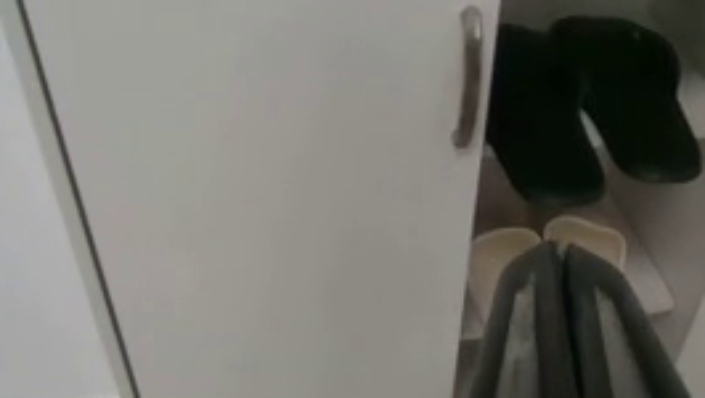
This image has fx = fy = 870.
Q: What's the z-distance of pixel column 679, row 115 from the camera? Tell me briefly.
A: Close to 74.8 cm.
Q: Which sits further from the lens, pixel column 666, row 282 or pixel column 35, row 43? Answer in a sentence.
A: Pixel column 666, row 282 lies farther out.
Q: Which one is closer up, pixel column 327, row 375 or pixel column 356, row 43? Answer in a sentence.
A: The nearer one is pixel column 356, row 43.
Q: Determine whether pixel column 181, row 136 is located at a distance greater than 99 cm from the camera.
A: No
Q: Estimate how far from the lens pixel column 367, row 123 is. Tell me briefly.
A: Around 58.9 cm.
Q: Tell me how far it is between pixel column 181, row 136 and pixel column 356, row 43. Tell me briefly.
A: Best guess: 12.2 cm.
